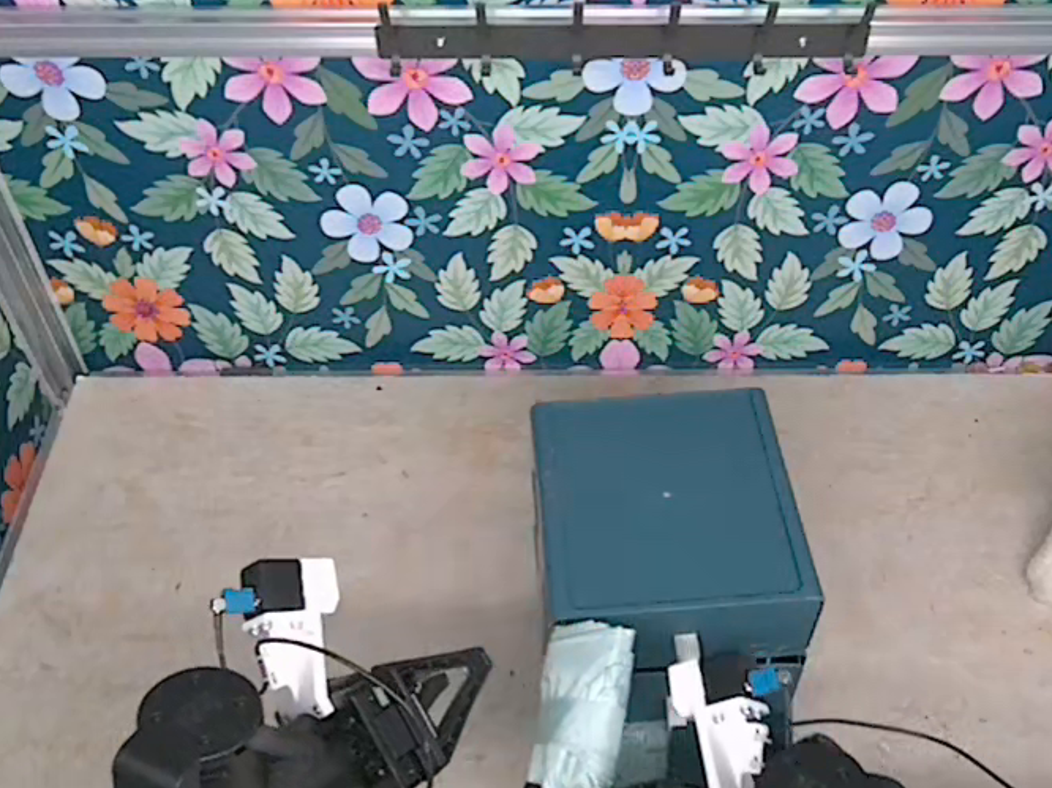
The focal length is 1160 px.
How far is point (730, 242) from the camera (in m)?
1.141
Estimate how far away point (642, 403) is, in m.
0.902
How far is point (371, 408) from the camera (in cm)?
120.4
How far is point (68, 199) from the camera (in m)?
1.089
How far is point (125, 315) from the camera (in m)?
1.204
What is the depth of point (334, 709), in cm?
63.0
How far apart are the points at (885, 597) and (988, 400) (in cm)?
29.9
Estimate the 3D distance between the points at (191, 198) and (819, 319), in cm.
63.7
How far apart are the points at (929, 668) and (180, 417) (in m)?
0.776
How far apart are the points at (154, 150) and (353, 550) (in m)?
0.410
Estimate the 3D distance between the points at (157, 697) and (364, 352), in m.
0.733
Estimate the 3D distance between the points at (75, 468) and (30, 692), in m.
0.260
